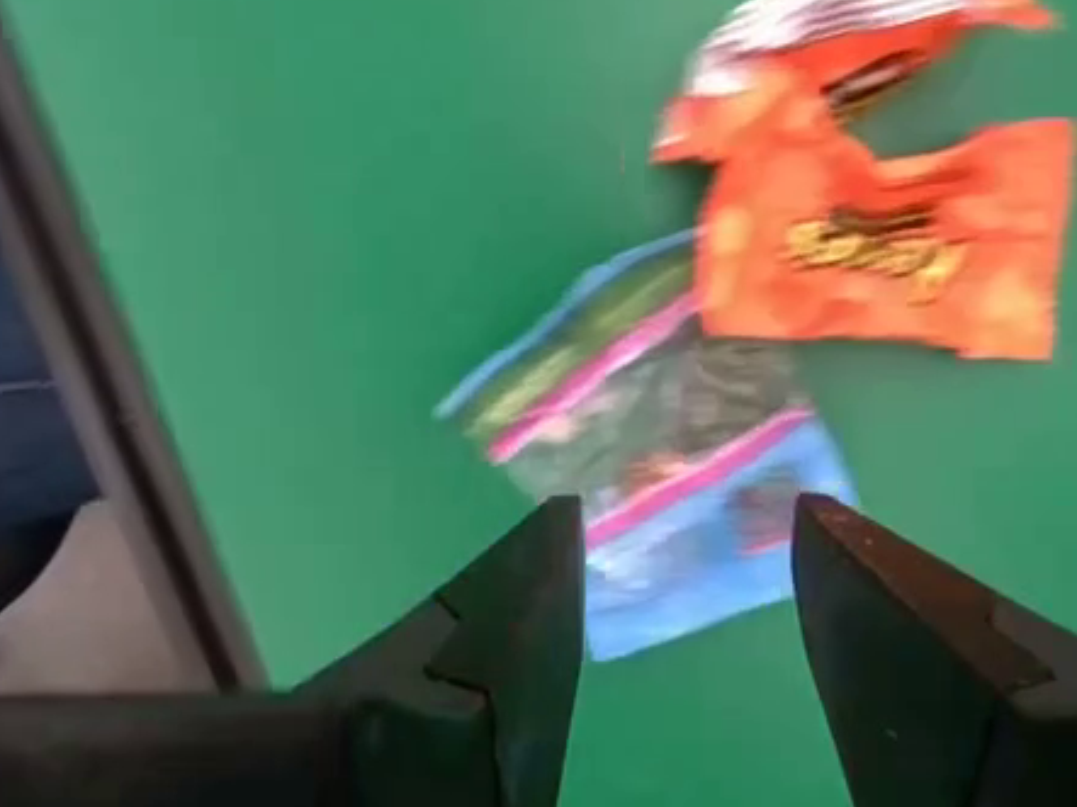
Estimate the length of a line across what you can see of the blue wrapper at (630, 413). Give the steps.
Physical size ≈ 8.9 cm
Endpoints: (560, 299), (753, 609)
Size in the image = √((753 - 560)² + (609 - 299)²) = 365 px
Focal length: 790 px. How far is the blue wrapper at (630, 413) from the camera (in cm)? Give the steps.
Depth = focal length · physical size / size in the image = 790 · 8.9 / 365 = 19.3 cm
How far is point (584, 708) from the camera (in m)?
0.203
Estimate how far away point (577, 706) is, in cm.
20.3
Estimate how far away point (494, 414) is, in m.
0.188
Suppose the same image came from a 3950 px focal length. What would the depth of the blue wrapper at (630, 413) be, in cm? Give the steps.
Depth = focal length · physical size / size in the image = 3950 · 8.9 / 365 = 96.3 cm
